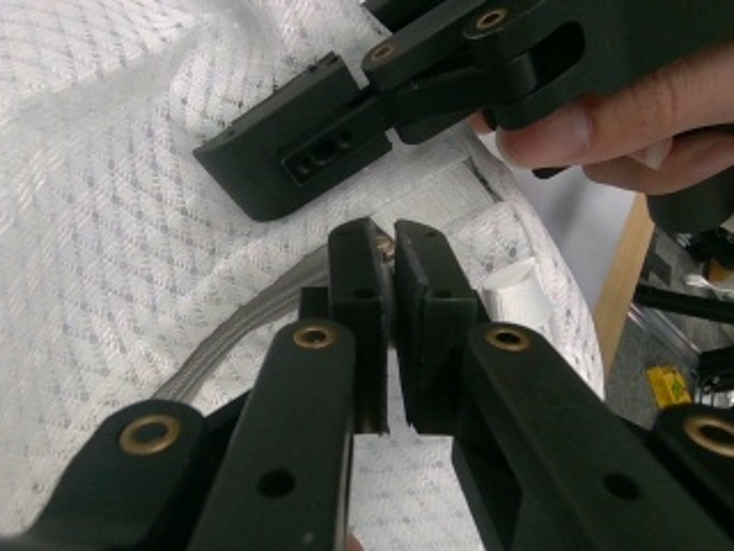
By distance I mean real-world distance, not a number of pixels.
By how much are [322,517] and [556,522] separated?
0.02m

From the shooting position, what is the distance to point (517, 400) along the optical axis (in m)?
0.06

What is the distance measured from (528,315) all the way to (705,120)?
0.06 meters

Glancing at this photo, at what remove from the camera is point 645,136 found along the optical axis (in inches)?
4.48

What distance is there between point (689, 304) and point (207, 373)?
149.1 centimetres

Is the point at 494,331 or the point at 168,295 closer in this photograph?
the point at 494,331

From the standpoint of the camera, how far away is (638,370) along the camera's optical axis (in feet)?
4.12

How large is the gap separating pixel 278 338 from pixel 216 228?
0.07 meters

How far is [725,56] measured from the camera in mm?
104

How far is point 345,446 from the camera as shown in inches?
2.21

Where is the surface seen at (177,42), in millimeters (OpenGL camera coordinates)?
(-51, 63, -132)

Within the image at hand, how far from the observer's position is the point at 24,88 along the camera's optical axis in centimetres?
12.4

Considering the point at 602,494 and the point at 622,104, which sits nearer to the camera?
the point at 602,494

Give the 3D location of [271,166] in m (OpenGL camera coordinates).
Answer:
(-0.022, 0.025, -0.113)

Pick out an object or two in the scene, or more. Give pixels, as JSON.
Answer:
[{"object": "white mesh fabric bag", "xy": [35, 230]}]

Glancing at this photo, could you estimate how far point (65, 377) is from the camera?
118 millimetres

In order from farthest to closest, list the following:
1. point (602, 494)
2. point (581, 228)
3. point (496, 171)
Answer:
point (581, 228), point (496, 171), point (602, 494)

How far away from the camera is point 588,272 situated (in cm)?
23.3
